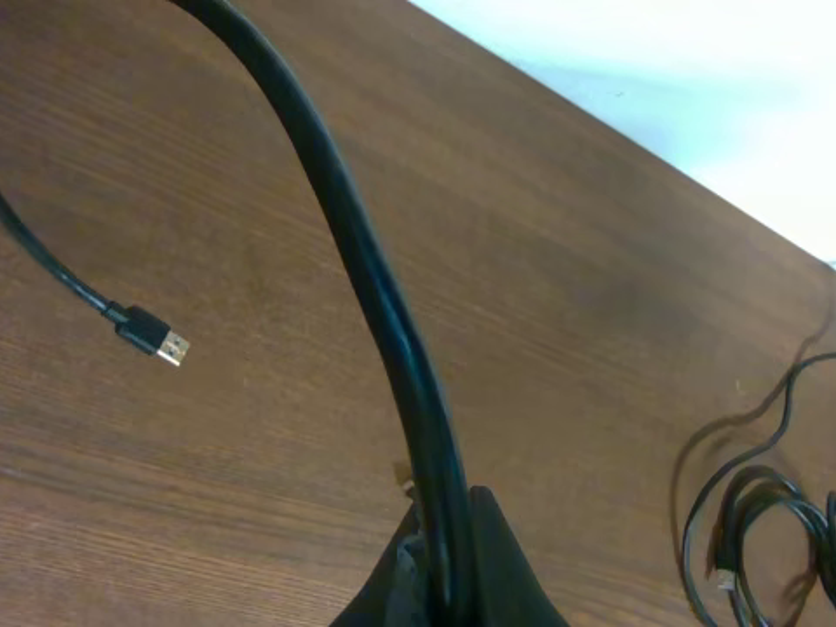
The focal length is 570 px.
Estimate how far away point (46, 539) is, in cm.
26.9
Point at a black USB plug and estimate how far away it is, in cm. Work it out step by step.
Pixel: (143, 330)
Endpoints: (109, 307), (184, 357)
Size in the image = √((184 − 109)² + (357 − 307)²) = 90 px
True size ≈ 4.7 cm
Depth = focal length × true size / size in the image = 570 × 4.7 / 90 = 29.8 cm
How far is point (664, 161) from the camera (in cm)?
55.9
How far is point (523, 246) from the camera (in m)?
0.45
